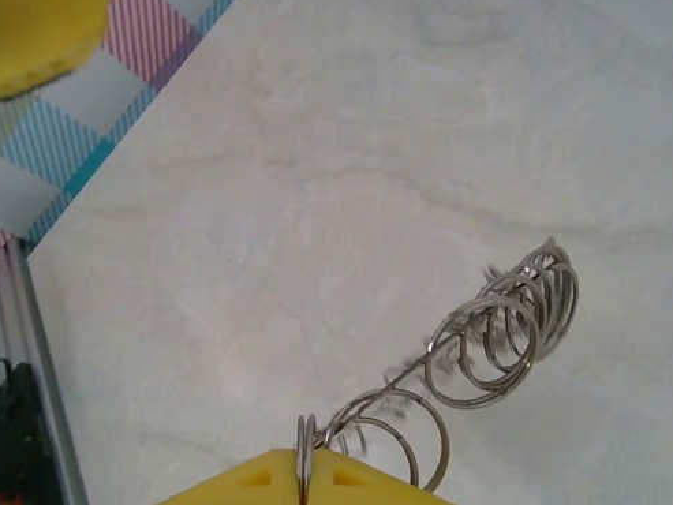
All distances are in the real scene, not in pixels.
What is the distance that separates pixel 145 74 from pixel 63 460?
0.444 meters

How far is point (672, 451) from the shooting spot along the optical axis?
236mm

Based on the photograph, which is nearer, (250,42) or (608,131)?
(608,131)

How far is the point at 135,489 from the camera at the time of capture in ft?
1.256

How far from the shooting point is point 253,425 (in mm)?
352

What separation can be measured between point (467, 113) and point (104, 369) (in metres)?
0.362

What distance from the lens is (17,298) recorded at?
0.588 metres

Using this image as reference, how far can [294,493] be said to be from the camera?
73mm

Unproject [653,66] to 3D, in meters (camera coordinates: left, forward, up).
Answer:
(-0.172, 0.310, 0.101)

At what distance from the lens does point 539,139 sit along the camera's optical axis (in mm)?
328

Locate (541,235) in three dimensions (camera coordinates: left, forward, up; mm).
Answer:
(-112, 304, 9)

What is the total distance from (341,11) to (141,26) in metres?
0.265

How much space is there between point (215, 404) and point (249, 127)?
24.5 centimetres

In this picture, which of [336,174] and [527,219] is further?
[336,174]

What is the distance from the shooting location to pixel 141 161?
55.8 cm

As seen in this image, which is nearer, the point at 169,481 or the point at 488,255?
the point at 488,255

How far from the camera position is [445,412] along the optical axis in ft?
0.953

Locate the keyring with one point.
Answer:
(498, 337)
